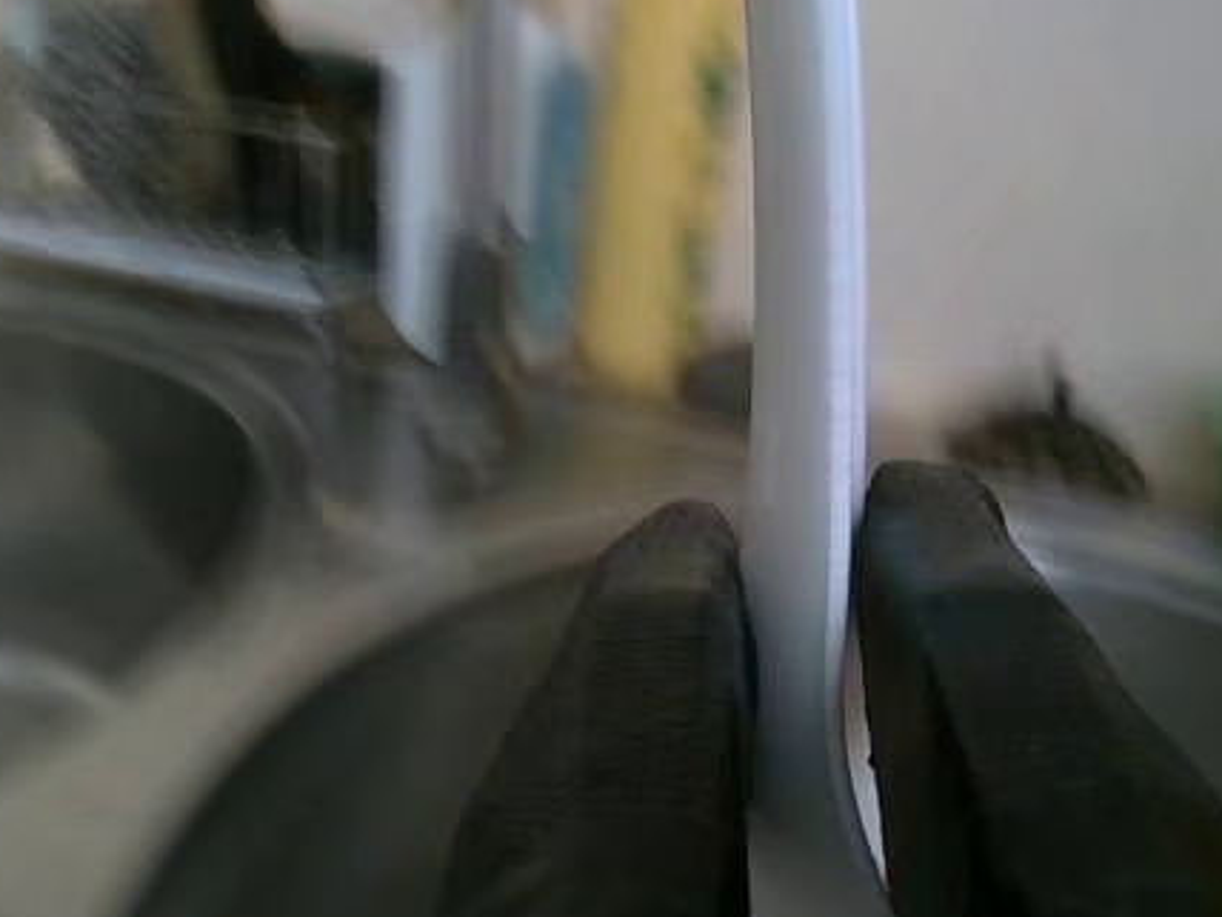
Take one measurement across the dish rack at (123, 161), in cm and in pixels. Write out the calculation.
True size ≈ 7.3 cm
Opposite edges: (101, 269), (138, 90)
Size in pixels = √((138 - 101)² + (269 - 90)²) = 183 px
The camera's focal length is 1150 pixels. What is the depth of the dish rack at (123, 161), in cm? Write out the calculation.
Depth = focal length × true size / size in pixels = 1150 × 7.3 / 183 = 45.9 cm
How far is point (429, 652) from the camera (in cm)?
31.0
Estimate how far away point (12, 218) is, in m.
0.475
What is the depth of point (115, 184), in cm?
47.0
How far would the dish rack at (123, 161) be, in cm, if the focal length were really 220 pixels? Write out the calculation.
Depth = focal length × true size / size in pixels = 220 × 7.3 / 183 = 8.8 cm
